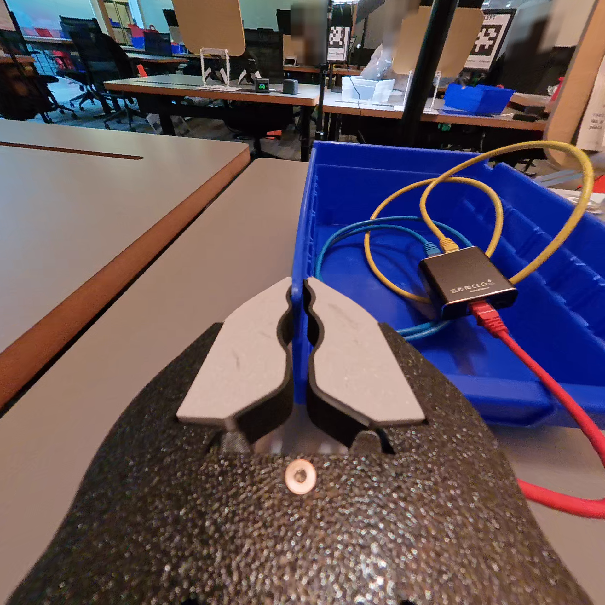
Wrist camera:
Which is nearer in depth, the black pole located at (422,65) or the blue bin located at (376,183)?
The blue bin

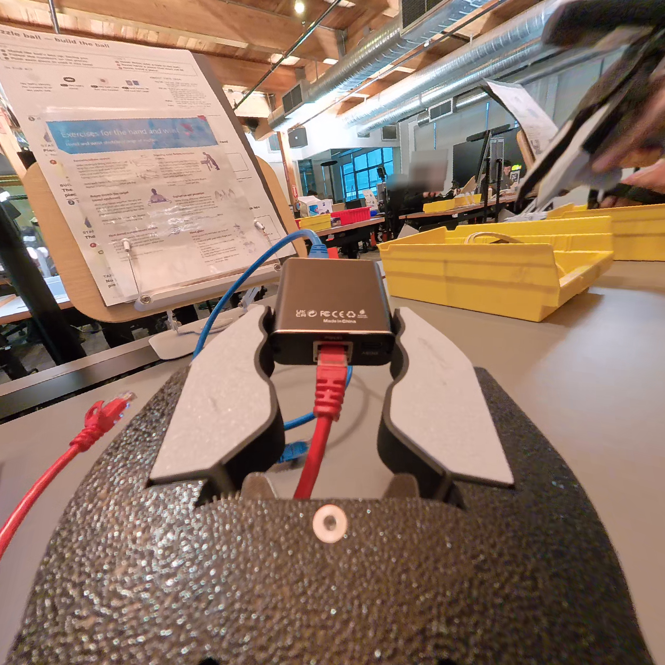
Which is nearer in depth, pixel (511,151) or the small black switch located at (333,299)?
The small black switch located at (333,299)

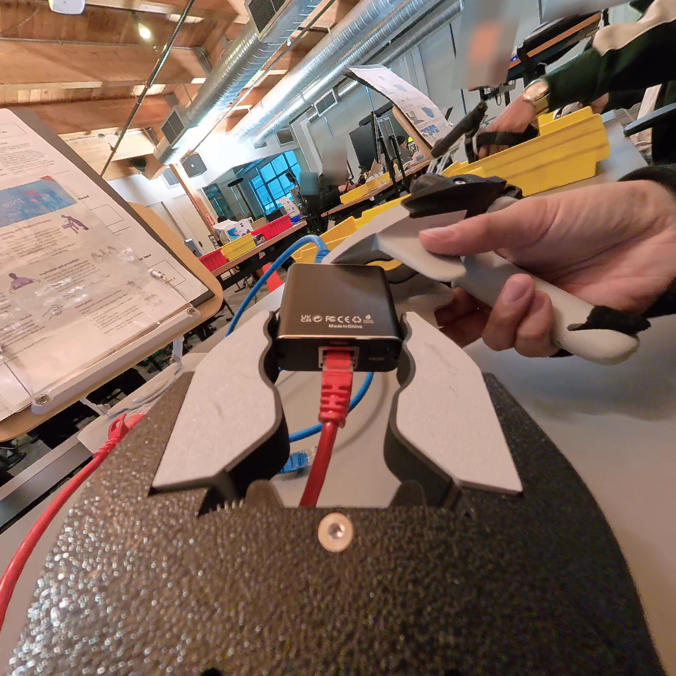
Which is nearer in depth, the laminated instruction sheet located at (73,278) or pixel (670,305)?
Pixel (670,305)

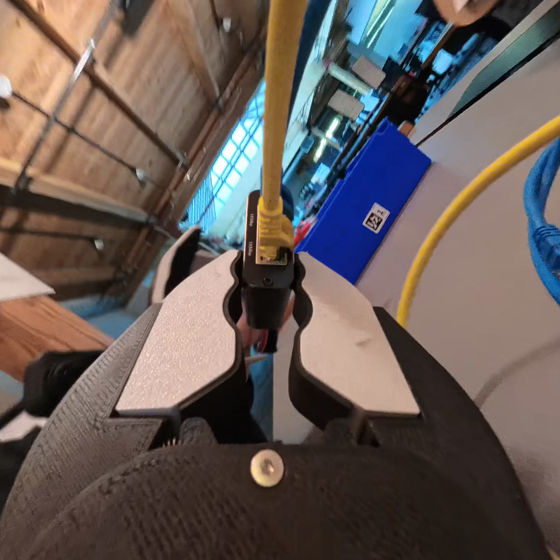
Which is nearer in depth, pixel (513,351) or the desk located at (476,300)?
Pixel (513,351)

